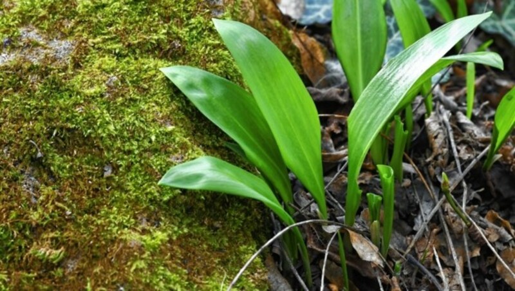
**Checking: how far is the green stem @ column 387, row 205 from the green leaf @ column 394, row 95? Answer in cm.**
7.5 cm

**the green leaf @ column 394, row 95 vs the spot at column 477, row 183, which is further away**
the spot at column 477, row 183

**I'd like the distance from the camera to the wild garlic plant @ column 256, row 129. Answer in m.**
0.577 m

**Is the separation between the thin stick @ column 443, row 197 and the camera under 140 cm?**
yep

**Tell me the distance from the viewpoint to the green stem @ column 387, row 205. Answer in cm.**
56.8 cm

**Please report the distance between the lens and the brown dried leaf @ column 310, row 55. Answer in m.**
0.756 m

